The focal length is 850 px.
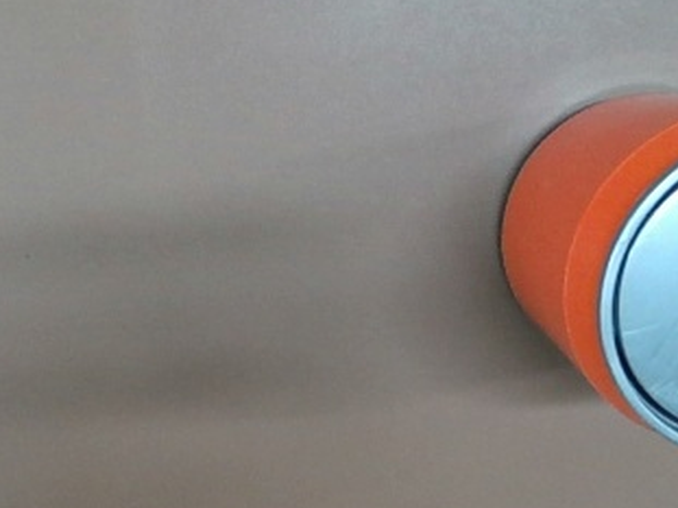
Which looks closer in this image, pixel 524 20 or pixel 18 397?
pixel 524 20

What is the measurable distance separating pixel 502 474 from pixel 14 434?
1.258 feet

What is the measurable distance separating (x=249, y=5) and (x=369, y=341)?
0.249 metres

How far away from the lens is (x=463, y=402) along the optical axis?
0.635m

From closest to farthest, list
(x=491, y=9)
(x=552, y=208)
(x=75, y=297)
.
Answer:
(x=552, y=208)
(x=491, y=9)
(x=75, y=297)

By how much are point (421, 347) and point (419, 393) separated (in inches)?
1.42

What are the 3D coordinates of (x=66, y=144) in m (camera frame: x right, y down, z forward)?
(-0.194, -0.077, 0.595)

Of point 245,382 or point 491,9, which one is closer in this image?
point 491,9

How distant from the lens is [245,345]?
62.6 cm

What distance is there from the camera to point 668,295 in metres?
0.416

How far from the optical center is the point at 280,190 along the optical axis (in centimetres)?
60.2

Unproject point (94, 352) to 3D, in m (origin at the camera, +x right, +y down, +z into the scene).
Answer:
(-0.186, 0.075, 0.627)

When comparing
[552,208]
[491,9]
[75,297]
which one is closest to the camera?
[552,208]

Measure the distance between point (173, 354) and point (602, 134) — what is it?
0.334 metres

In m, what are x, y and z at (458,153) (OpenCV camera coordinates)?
(0.081, -0.068, 0.597)

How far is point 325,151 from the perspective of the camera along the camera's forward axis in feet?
1.957

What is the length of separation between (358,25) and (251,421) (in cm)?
29.8

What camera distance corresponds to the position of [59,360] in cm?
62.8

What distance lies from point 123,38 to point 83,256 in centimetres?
15.7

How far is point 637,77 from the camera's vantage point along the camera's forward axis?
0.587 metres

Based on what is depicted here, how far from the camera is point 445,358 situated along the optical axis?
628 millimetres

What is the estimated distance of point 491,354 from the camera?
627 millimetres

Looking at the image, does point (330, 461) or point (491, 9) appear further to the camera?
point (330, 461)
